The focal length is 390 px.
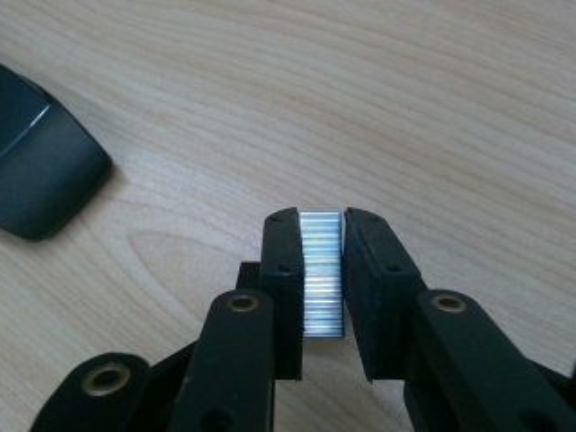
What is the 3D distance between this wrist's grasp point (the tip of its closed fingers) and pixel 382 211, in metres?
0.032

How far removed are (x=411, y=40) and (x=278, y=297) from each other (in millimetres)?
134

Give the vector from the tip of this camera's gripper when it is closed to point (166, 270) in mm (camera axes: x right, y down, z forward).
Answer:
(-49, 12, 16)

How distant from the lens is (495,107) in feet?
0.480

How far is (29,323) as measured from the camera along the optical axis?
12.4 centimetres

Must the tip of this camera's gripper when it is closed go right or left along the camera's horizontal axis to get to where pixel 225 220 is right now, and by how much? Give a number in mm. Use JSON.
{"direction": "left", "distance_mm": 30}

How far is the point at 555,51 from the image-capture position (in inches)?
6.11

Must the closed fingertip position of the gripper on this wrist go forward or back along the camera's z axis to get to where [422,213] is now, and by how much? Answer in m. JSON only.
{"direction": "forward", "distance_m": 0.019}

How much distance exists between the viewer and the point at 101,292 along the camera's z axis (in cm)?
12.7

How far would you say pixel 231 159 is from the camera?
144 millimetres

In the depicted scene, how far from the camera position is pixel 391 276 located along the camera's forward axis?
7.3 cm

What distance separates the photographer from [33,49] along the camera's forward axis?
171mm

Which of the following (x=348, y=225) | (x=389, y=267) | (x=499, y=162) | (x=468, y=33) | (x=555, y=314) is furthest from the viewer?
(x=468, y=33)

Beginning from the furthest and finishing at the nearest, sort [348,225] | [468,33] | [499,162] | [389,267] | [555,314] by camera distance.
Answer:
[468,33], [499,162], [555,314], [348,225], [389,267]

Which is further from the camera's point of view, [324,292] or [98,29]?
[98,29]

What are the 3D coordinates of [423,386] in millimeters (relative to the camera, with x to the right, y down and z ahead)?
(24, 30, 69)

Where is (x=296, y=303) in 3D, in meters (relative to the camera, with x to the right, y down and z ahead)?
(0.002, 0.017, 0.076)

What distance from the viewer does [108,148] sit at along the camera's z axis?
0.487 ft

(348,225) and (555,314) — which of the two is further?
(555,314)

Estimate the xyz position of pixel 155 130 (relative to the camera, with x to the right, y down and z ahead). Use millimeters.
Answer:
(-51, -33, 150)

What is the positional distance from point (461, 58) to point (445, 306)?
0.124m

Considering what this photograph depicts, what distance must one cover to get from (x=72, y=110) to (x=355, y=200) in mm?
118

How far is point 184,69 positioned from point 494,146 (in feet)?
0.407

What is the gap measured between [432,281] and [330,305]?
0.044m

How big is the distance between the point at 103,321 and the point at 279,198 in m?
0.069

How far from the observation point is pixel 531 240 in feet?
0.414
